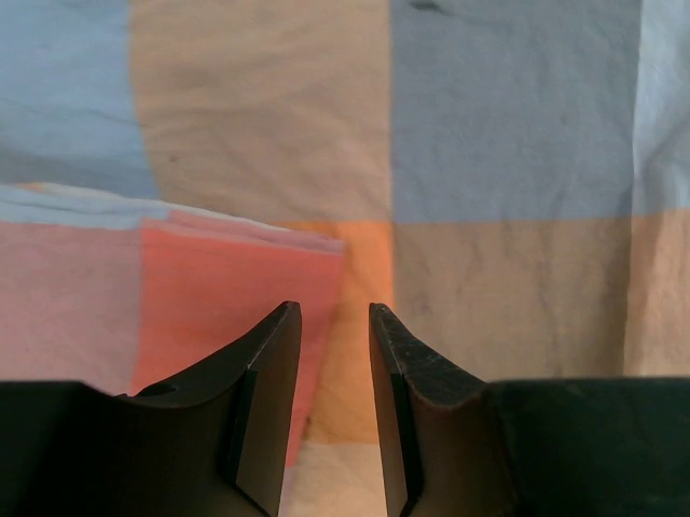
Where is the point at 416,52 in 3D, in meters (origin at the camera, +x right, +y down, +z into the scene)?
(0.029, -0.091, 0.179)

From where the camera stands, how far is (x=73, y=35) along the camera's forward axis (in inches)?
7.43

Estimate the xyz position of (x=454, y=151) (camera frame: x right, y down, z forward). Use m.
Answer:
(0.045, -0.048, 0.180)

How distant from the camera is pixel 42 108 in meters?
0.189

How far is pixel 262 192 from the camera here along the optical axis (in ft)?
0.605

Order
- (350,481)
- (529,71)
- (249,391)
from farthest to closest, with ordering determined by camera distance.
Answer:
(350,481)
(529,71)
(249,391)

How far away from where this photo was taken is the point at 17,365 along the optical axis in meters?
0.194

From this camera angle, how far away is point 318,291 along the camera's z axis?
18.4cm

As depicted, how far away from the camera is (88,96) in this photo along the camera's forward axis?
18.8 centimetres

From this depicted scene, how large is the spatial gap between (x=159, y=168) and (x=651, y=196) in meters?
0.213

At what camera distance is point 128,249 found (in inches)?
7.28

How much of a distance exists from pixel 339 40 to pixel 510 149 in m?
0.087

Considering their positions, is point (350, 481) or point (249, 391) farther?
point (350, 481)

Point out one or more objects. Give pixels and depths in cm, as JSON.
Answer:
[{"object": "cloth", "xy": [507, 129], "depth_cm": 17.9}]

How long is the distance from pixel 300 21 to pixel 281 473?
0.577ft

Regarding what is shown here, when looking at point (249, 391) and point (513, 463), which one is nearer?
point (513, 463)

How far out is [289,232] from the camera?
181 mm

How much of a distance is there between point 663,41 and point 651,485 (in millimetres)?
208
